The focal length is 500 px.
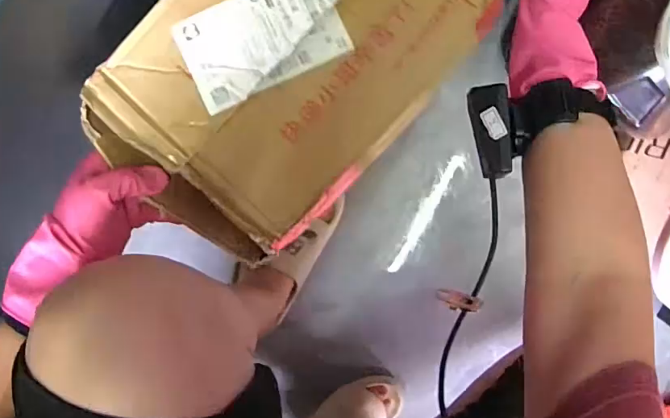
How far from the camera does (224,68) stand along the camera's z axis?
35.5 cm

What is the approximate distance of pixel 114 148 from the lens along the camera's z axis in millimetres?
366

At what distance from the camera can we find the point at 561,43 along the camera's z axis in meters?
0.33

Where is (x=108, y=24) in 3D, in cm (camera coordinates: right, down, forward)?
(-17.4, -13.8, 33.3)

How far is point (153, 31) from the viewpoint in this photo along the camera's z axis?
339 mm

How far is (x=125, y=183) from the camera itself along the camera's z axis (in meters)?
0.36

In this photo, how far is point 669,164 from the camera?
0.41 m

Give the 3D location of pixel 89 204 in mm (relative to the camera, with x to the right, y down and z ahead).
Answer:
(-181, 3, 339)

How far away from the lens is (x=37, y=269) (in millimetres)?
339

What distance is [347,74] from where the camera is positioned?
37.8cm

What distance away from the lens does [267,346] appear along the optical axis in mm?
697

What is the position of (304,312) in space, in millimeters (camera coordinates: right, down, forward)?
(-39, 146, 684)
